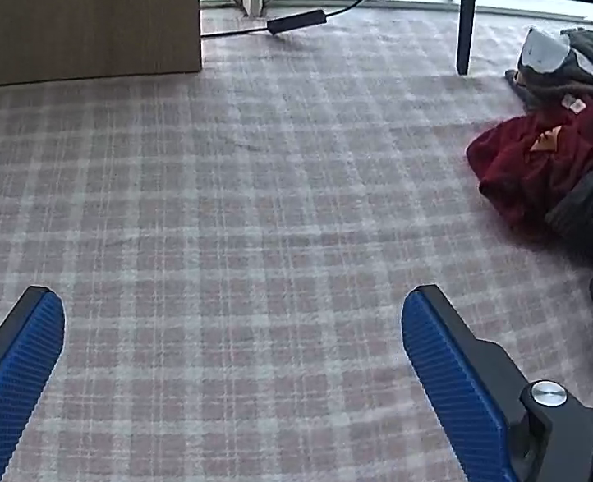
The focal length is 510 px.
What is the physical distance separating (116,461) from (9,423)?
26.1 centimetres

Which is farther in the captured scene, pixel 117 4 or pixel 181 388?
pixel 117 4

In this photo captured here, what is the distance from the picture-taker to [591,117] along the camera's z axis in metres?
0.420

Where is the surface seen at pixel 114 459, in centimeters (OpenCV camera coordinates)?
(-11.5, 15.1, 30.3)

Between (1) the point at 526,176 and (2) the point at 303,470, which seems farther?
(1) the point at 526,176

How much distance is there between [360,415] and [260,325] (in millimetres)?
99

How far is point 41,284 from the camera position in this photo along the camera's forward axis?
364 mm

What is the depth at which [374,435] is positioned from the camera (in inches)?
13.23

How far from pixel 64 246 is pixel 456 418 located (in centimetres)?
36.8

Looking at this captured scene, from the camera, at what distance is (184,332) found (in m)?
0.363

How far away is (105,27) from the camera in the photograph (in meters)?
0.465

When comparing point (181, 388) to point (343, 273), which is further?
point (343, 273)

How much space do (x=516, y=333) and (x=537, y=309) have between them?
3.5cm

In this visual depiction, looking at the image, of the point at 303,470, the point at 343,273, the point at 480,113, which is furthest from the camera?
the point at 480,113

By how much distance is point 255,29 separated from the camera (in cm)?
58.0

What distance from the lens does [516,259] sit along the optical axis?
43.2cm

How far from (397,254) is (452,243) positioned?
5.5cm

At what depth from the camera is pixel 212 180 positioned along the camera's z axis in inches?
17.51

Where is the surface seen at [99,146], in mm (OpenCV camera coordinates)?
(-186, -87, 450)

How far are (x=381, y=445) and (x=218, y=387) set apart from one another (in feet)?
0.397

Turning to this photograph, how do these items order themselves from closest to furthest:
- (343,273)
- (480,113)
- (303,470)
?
(303,470) < (343,273) < (480,113)

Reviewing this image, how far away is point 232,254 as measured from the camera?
40.4cm

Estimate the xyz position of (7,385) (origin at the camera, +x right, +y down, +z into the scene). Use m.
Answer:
(-0.050, 0.028, 0.078)
